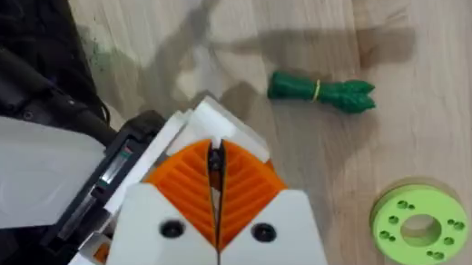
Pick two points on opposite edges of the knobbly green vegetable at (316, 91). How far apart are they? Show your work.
True span ~ 9.8 cm
Edges: (269, 86), (372, 99)
Apparent span = sqrt((372 - 269)**2 + (99 - 86)**2) = 104 px
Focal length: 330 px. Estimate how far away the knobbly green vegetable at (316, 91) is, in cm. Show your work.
Depth = focal length * true span / apparent span = 330 * 9.8 / 104 = 31.1 cm
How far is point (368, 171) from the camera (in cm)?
35.8
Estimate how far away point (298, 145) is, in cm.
36.5
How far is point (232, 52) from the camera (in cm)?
35.1
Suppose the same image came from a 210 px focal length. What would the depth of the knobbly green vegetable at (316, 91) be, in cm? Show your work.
Depth = focal length * true span / apparent span = 210 * 9.8 / 104 = 19.8 cm
